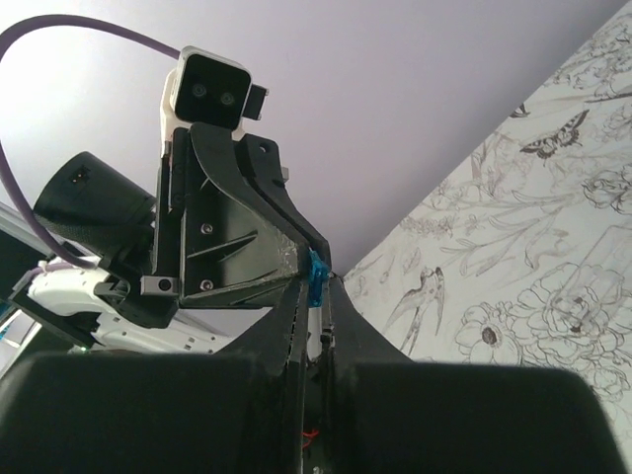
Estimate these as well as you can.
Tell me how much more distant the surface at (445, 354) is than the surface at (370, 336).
The surface at (445, 354) is farther by 0.354 metres.

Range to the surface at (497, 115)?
The depth is 0.642 metres.

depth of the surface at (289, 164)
Roughly 0.686 metres.

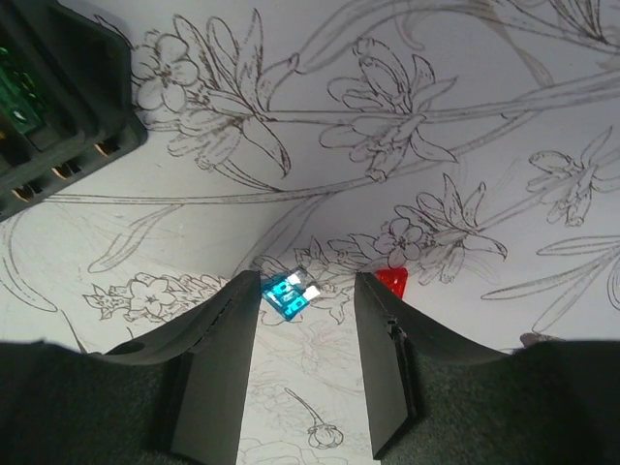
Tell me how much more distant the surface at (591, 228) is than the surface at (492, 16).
The surface at (591, 228) is farther by 0.040 metres.

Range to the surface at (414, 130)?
The depth is 0.129 metres.

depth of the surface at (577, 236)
Roughly 0.156 metres.

